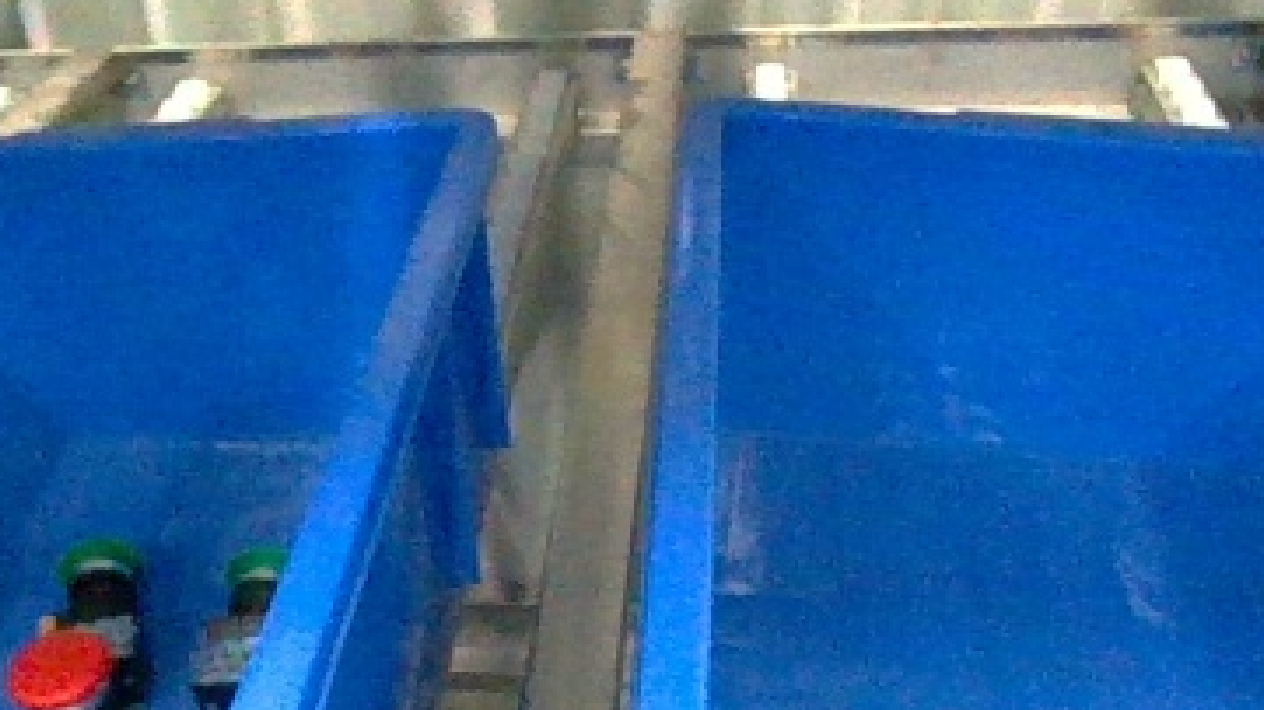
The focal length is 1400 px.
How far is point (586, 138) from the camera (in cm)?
100.9
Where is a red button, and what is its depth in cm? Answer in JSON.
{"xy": [61, 669], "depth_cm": 52.1}
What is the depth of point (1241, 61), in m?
1.05
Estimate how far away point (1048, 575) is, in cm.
64.2
